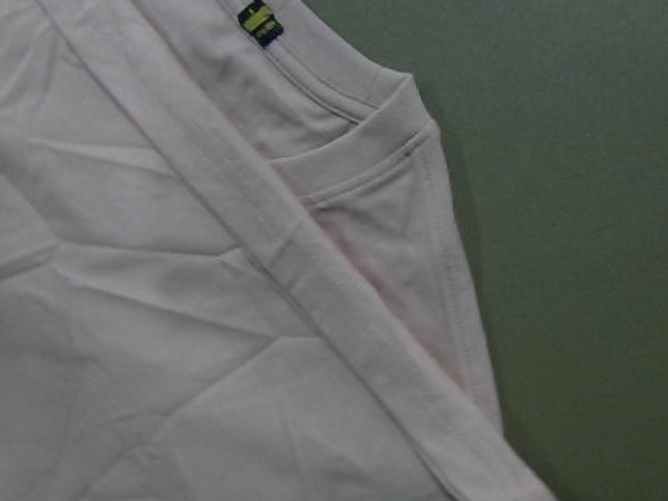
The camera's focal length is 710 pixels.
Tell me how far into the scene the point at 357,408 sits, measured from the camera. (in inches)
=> Looks like 11.0in.
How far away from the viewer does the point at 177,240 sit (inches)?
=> The camera is 11.8in from the point at 177,240.
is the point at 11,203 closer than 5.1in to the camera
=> nope
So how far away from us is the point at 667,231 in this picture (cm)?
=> Estimated at 24.5cm.
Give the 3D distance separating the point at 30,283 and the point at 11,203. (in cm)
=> 3.6cm
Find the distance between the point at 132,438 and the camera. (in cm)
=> About 30.9cm from the camera.
